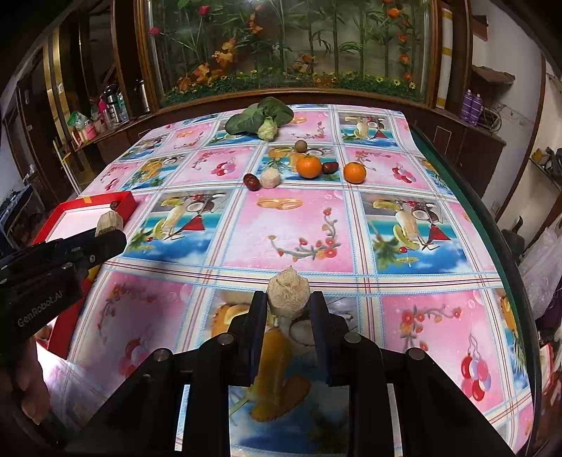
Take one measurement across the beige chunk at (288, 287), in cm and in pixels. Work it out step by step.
Actual size ~ 2.9 cm
Edge pixels: (282, 317), (293, 269)
Apparent size = sqrt((293 - 282)**2 + (317 - 269)**2) = 49 px
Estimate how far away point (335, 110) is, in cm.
44.2
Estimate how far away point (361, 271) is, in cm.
18.9
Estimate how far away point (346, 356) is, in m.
0.068
